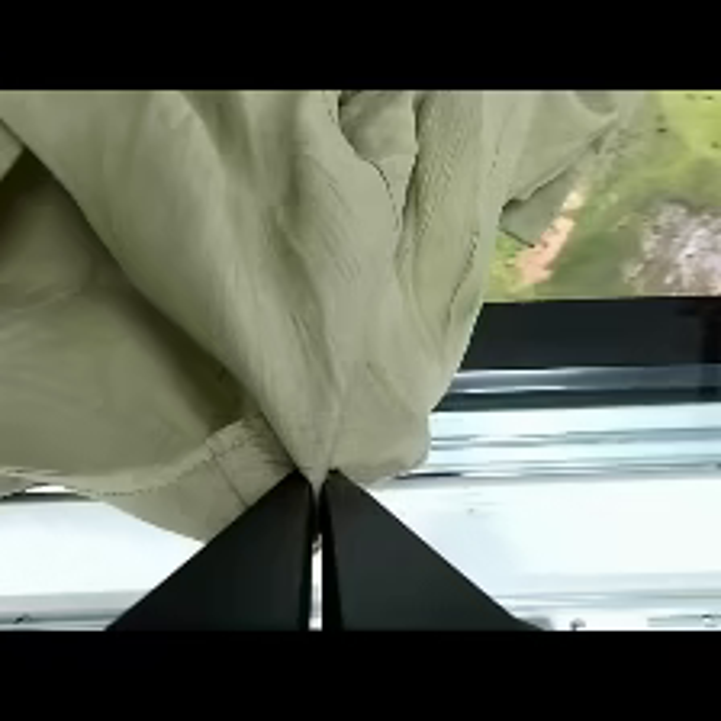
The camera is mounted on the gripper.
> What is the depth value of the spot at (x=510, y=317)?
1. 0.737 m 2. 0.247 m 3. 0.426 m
3. 0.426 m
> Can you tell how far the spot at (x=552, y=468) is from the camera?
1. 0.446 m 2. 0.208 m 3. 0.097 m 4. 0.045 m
1. 0.446 m
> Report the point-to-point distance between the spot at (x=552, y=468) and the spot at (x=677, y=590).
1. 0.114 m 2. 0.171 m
1. 0.114 m
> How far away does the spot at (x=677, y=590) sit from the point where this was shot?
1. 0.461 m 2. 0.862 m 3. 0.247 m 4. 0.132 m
1. 0.461 m
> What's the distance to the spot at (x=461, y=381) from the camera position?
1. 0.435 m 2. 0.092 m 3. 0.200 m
1. 0.435 m
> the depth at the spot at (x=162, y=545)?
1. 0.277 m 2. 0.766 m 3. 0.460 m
3. 0.460 m
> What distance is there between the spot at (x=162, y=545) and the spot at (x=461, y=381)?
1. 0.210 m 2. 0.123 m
1. 0.210 m
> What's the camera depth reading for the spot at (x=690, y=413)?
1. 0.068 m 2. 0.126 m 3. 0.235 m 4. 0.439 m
4. 0.439 m
